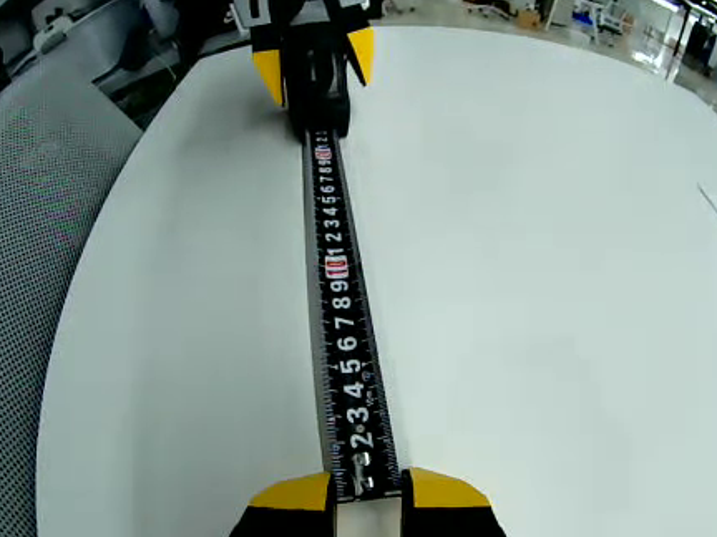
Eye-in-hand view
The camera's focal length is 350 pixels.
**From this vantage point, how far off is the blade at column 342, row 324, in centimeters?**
14.9 cm

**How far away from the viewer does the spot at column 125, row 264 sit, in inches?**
7.6 in

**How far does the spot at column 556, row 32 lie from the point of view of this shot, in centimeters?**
261.6 cm

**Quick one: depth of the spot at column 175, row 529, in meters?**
0.104 m

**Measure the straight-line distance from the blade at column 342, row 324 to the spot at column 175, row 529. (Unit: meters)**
0.121 m

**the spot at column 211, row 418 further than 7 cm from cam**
yes

